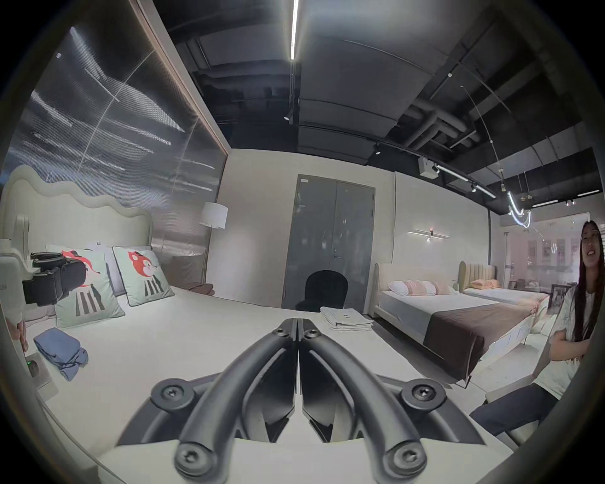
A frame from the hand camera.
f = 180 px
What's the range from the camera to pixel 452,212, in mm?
approx. 3140mm
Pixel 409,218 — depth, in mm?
approx. 3055mm
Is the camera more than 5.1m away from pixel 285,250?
no
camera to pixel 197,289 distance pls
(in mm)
approx. 1677mm
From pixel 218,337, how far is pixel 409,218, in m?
approx. 3.519m
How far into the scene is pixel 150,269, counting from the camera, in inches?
approx. 36.5in
